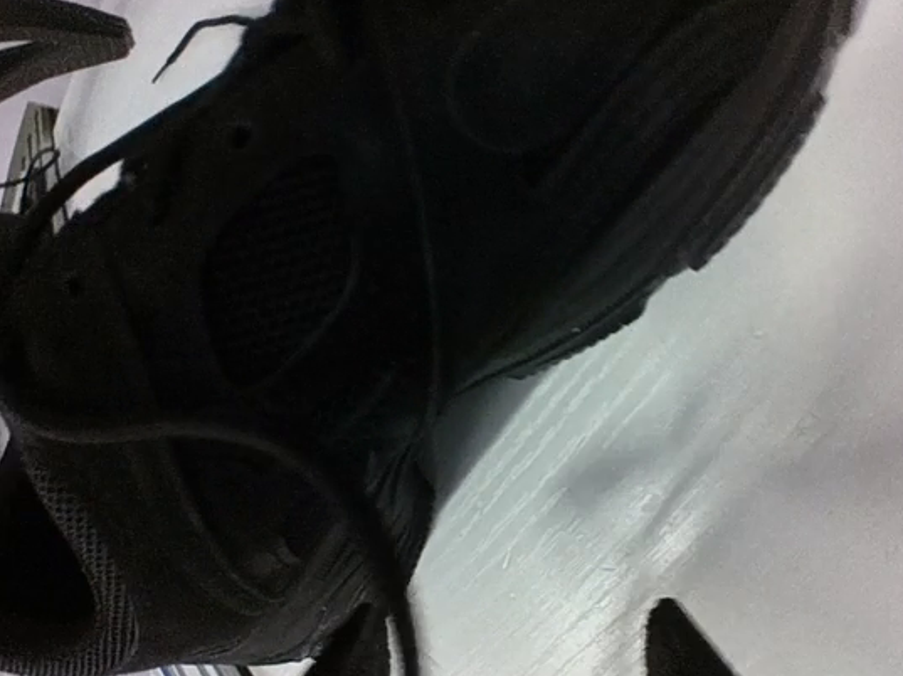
For a straight-on approach to the shoe at (443, 174), shift the end effector 1.1 cm left and 7.5 cm up.
